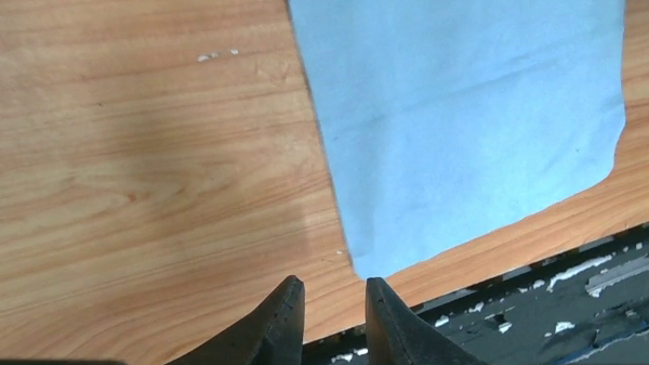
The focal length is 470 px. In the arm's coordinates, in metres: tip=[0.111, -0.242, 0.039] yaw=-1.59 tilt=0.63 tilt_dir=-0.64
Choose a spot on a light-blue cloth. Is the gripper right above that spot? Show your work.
Light-blue cloth: pixel (462, 51)
Where the gripper would land: (300, 245)
Error right in the picture ≈ 0.063 m
Error up in the picture ≈ 0.070 m
Picture right, in the arm's axes = (cos(yaw), sin(yaw)) = (cos(-1.59), sin(-1.59)) = (-0.019, -1.000)
Picture up, in the arm's axes = (-sin(yaw), cos(yaw)) = (1.000, -0.019)
Move = error right * picture right + error up * picture up = 0.063 * (-0.019, -1.000) + 0.070 * (1.000, -0.019) = (0.069, -0.064) m
New position = tip + move = (0.111, -0.242) + (0.069, -0.064) = (0.180, -0.306) m
Length of the move = sqrt(0.069^2 + (-0.064)^2) = 0.094 m
Lined up (within 0.02 m)? 0.094 >= 0.02, so no
